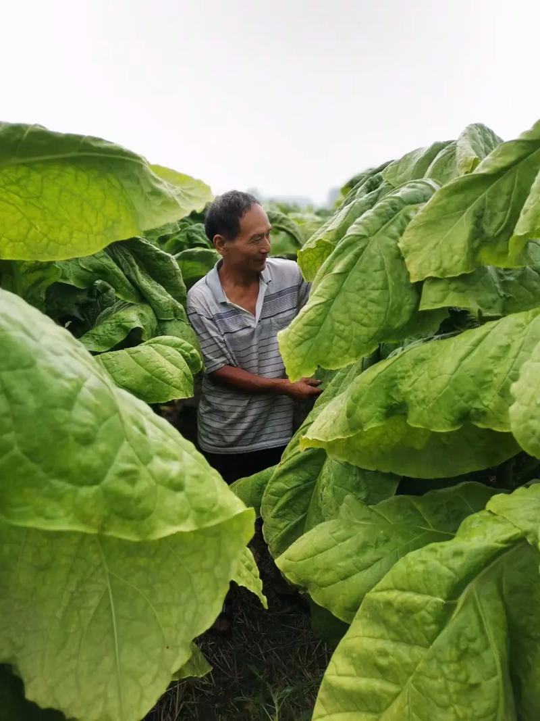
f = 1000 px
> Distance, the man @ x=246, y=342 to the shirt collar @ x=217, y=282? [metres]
0.21 metres
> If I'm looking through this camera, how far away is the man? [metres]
3.22 metres
